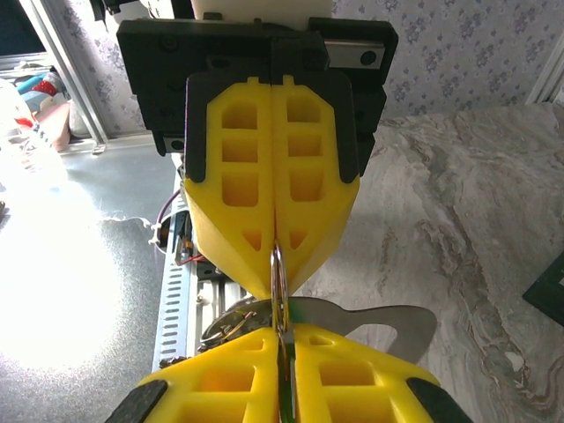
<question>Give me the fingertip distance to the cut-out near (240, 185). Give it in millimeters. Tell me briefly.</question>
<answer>That's about 45 mm.</answer>
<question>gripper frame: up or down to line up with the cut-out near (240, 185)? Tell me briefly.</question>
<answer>The gripper should go up.</answer>
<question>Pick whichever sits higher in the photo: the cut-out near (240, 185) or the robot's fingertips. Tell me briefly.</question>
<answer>The cut-out near (240, 185) is higher in the photo.</answer>
